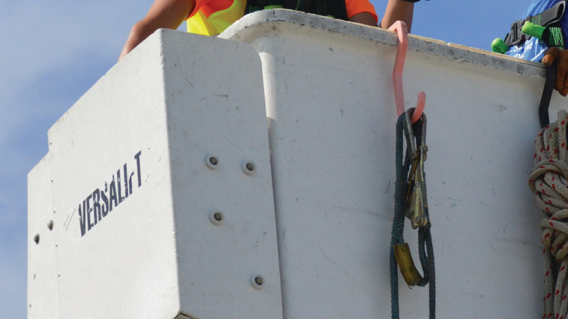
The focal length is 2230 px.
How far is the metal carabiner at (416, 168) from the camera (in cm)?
637.7
